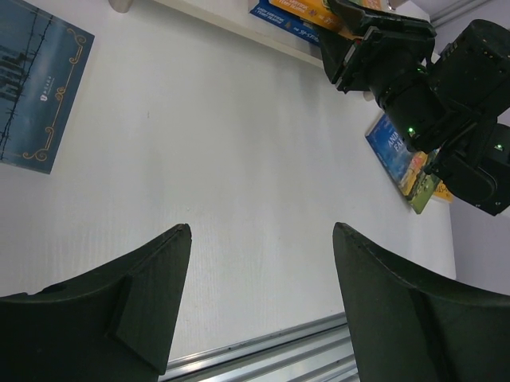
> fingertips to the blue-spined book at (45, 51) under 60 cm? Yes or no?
yes
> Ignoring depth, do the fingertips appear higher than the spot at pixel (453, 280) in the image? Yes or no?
yes
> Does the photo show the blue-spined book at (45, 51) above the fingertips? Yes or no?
yes
